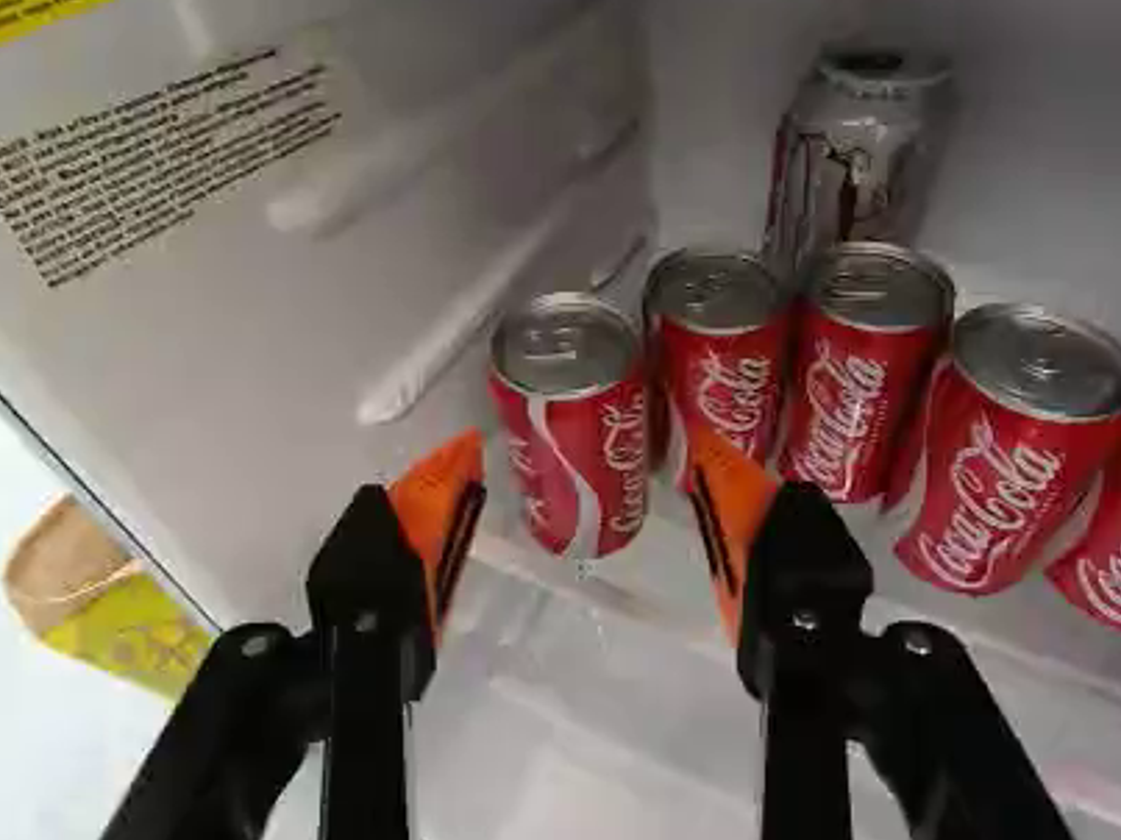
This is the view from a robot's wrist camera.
**With x growing to the right, is centre_x minus the silver metal lid's x greater than zero?**
no

**Is the right half of the image free of the silver metal lid?**
no

